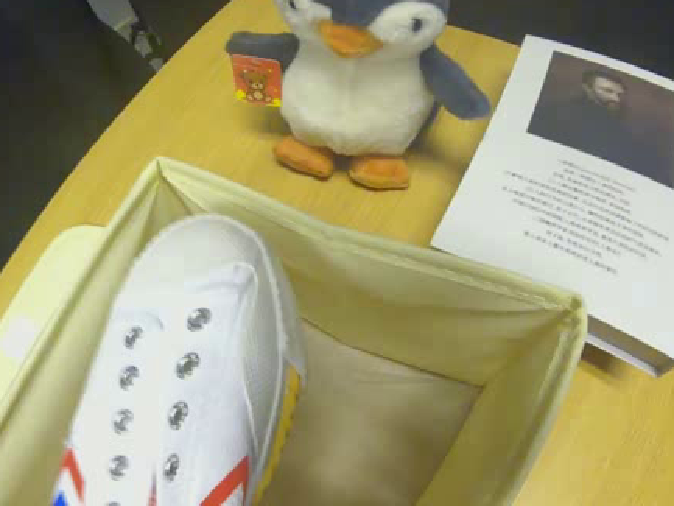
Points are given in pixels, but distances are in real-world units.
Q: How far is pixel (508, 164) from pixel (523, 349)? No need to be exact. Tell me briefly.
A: As the crow flies, pixel (508, 164) to pixel (523, 349) is 7 inches.
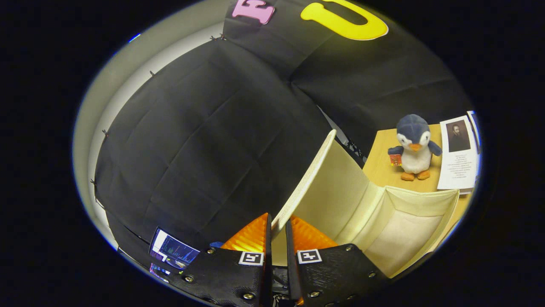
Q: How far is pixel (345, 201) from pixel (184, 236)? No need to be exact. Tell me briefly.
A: As the crow flies, pixel (345, 201) to pixel (184, 236) is 38 inches.
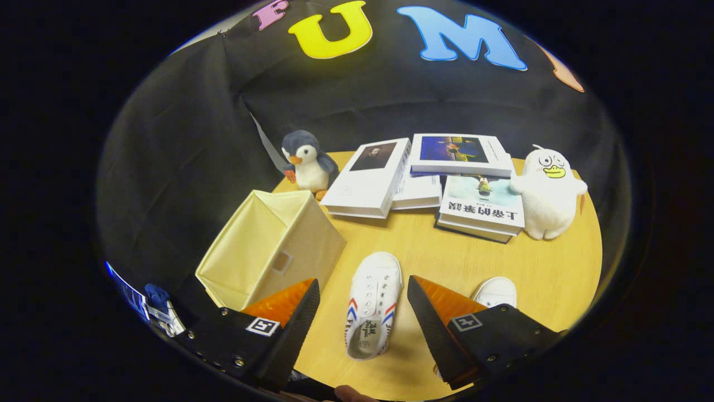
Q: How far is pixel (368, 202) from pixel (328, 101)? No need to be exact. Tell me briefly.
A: As the crow flies, pixel (368, 202) to pixel (328, 101) is 22 inches.
